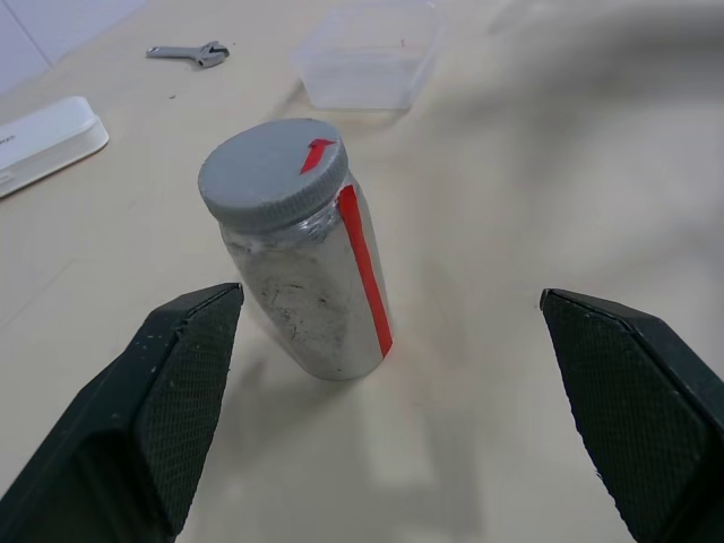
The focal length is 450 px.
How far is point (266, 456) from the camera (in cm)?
18.2
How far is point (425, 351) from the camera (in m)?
0.20
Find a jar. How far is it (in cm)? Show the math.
Location: (318, 294)
Edge pixels: (242, 277), (371, 227)
Span in the image = √((371 - 242)² + (277 - 227)²) = 138 px
Physical span ≈ 4.6 cm
Distance = focal length · physical span / span in the image = 450 · 4.6 / 138 = 15.0 cm
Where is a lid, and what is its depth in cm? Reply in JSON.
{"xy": [272, 173], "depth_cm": 13.0}
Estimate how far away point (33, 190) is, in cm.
37.2
